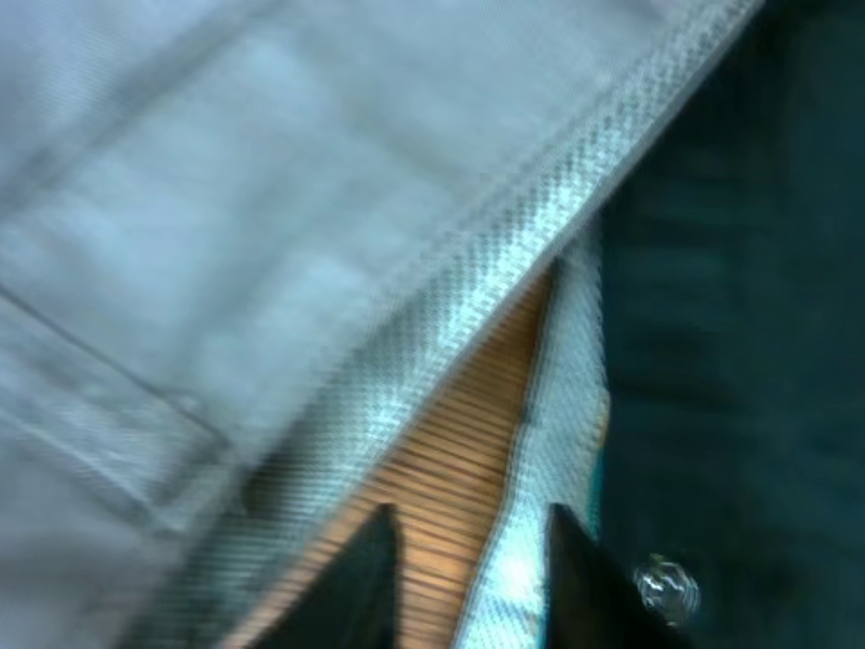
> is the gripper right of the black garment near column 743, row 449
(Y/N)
N
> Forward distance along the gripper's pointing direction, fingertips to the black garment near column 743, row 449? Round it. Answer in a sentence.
The black garment near column 743, row 449 lies ahead of the gripper tips, along the gripper axis, by 2 inches.
